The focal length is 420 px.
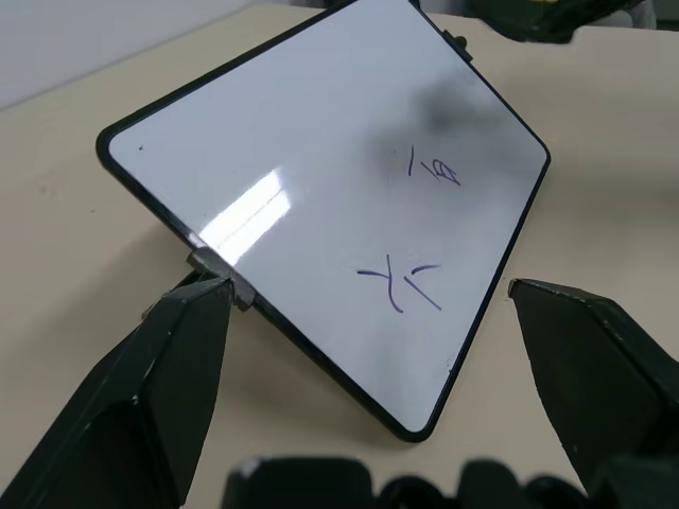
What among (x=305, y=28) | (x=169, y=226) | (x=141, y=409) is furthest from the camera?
(x=305, y=28)

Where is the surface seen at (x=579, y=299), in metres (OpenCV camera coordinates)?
(0.045, 0.008, 0.077)

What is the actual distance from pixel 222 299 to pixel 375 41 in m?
0.259

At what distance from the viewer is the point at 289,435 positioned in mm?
210

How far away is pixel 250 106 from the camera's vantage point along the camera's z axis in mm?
219

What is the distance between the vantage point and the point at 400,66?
0.295m

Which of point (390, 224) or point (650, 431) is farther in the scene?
point (390, 224)

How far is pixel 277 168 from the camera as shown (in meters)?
0.215

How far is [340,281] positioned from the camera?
20.9 centimetres

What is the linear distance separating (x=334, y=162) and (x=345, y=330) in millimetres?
95

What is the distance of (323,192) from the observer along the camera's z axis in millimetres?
224

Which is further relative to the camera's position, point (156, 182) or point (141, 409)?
point (156, 182)

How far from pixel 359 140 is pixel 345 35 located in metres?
0.084

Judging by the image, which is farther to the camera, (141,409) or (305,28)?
(305,28)

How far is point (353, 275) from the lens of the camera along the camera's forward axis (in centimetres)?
21.5

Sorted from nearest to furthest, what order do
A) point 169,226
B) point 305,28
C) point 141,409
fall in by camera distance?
point 141,409, point 169,226, point 305,28

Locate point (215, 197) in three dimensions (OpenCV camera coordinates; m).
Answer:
(-0.057, -0.028, 0.192)

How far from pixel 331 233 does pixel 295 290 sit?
0.039 m

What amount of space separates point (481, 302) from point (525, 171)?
0.437 ft

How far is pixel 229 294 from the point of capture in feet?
0.342

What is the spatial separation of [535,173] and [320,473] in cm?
33.0

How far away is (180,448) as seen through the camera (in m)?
0.069

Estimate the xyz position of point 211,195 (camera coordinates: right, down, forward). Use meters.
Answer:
(-0.058, -0.029, 0.191)
